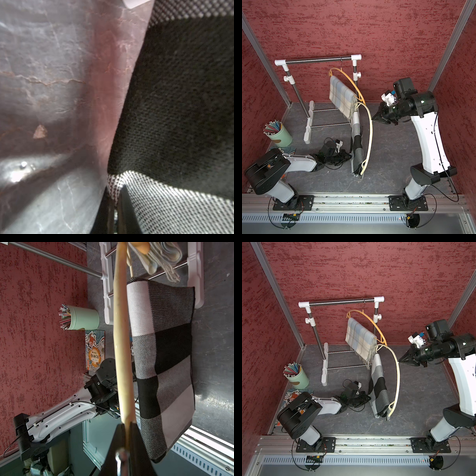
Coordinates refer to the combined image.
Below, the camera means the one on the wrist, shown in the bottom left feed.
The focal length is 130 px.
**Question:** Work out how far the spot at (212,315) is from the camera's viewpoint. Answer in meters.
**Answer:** approximately 0.350 meters

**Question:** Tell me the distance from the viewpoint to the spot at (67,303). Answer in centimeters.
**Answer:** approximately 76.1 centimeters

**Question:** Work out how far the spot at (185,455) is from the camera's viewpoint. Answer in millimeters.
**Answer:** approximately 462 millimeters

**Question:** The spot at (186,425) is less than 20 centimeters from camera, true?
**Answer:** no

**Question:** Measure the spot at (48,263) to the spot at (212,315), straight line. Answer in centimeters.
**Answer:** approximately 75.6 centimeters

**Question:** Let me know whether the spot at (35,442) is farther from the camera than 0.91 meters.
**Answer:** no

